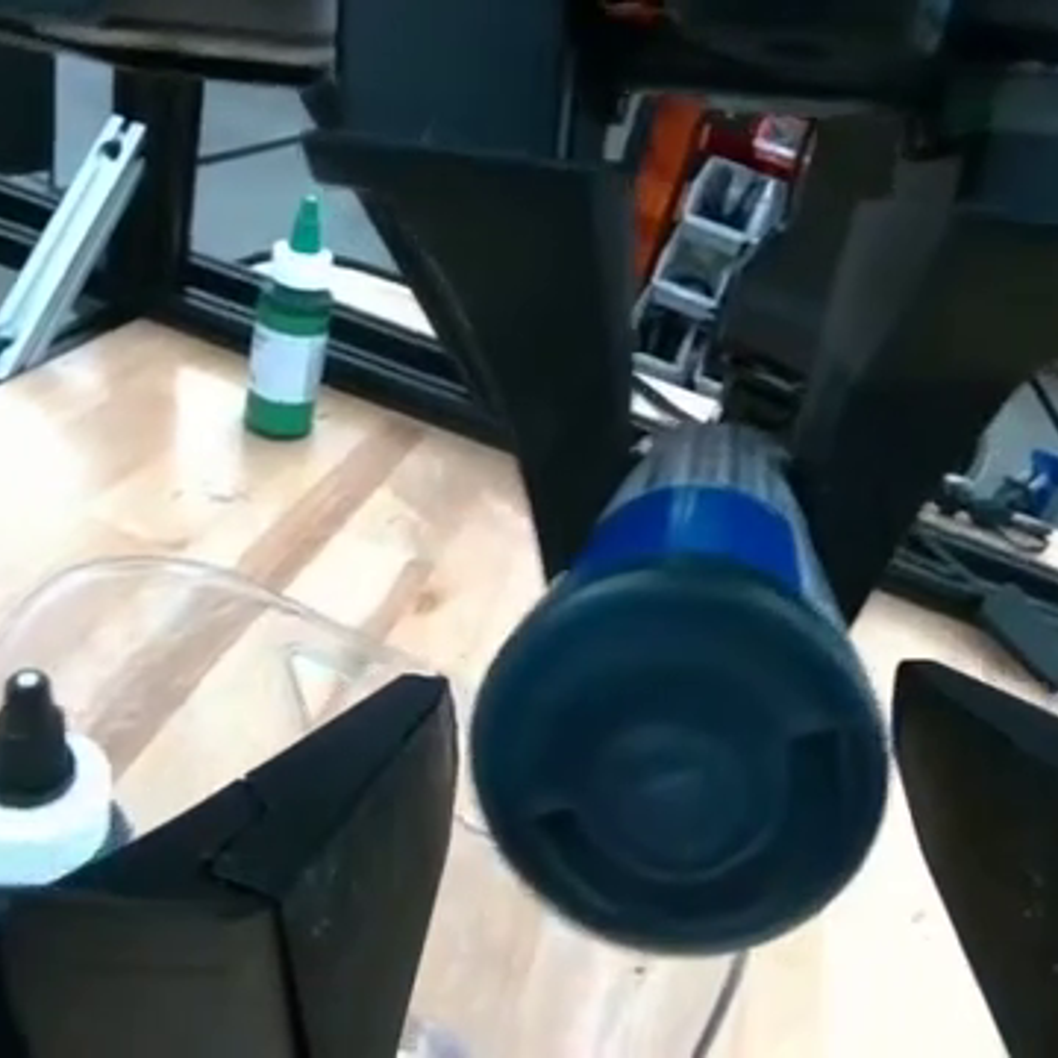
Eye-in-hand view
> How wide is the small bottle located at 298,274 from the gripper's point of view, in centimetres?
~3.3 cm
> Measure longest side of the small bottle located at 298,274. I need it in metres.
~0.117 m
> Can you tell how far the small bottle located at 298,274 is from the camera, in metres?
~0.447 m
